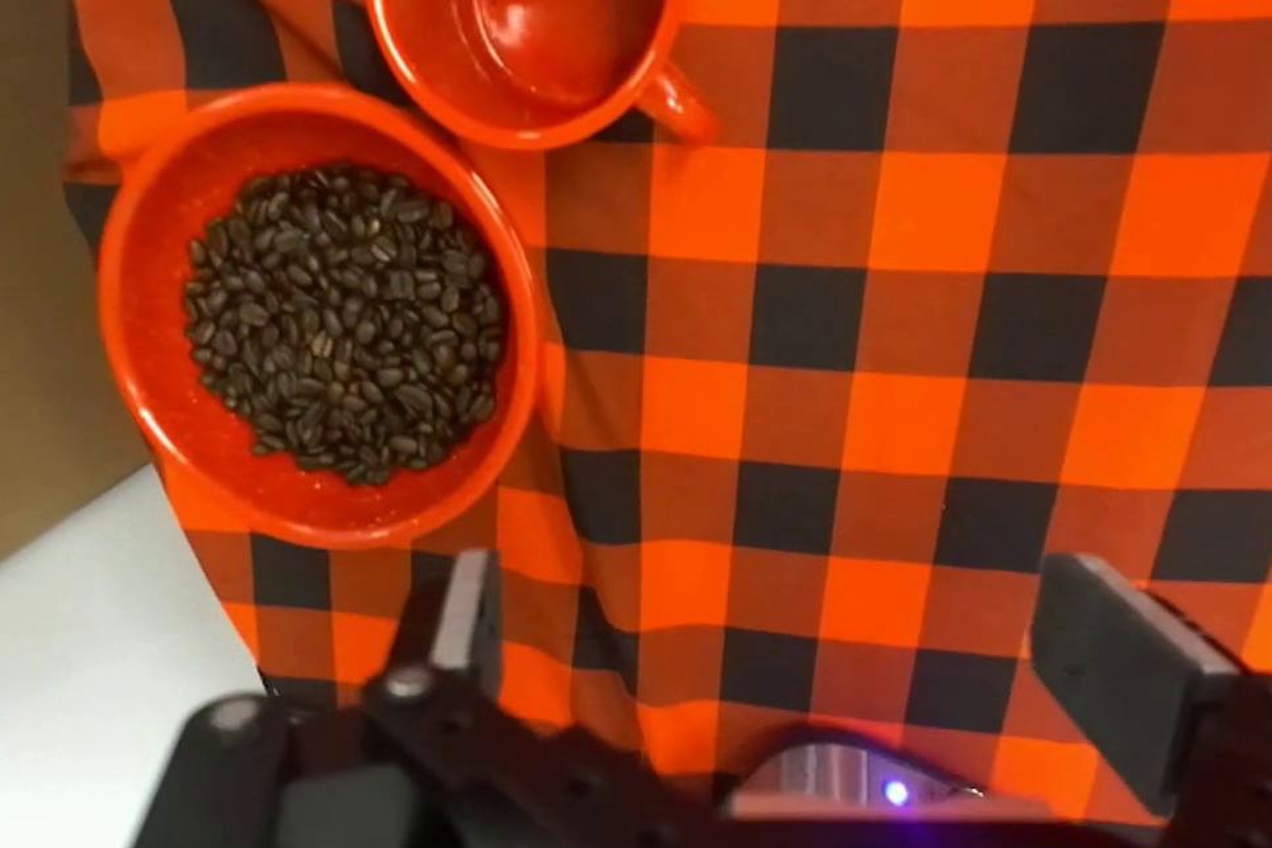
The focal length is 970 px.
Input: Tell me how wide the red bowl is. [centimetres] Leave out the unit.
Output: 16.9
